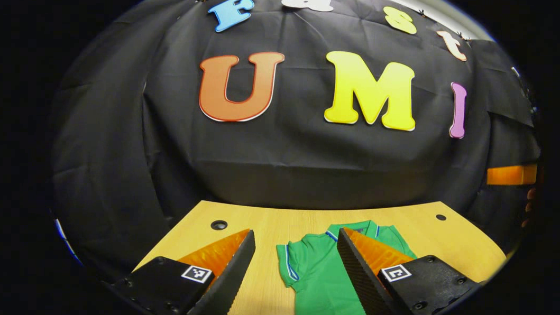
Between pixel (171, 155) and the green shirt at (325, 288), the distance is 0.65 m.
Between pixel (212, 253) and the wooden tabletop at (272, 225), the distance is 0.39 m.
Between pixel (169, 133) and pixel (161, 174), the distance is 0.18 m.
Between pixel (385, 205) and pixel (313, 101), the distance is 0.50 m.
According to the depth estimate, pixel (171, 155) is 0.54 m from the camera.
